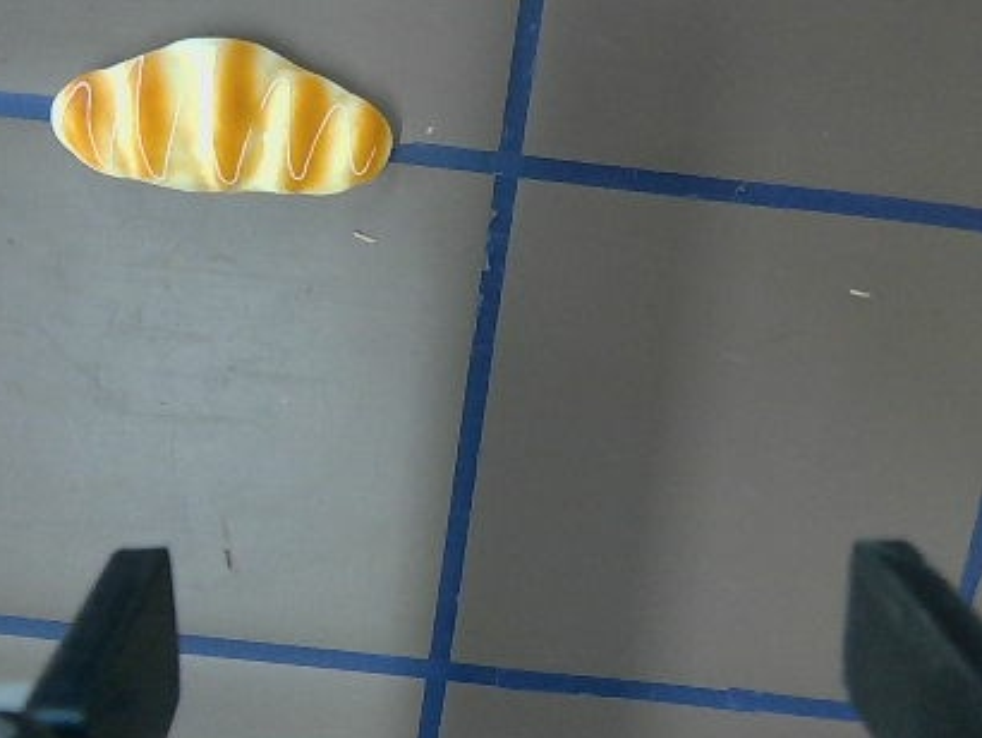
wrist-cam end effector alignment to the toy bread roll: left: 99 mm, up: 48 mm
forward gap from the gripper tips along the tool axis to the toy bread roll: 295 mm
